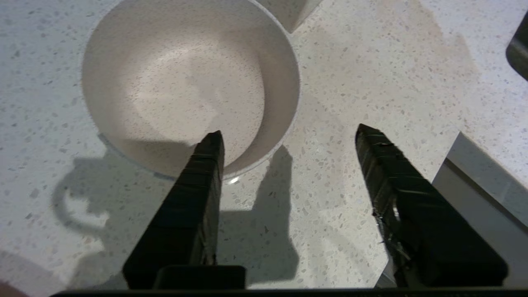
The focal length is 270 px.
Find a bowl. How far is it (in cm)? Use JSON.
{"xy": [186, 82], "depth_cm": 19.8}
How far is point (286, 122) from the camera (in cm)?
15.6
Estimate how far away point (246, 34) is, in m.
0.183
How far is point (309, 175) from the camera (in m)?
0.208
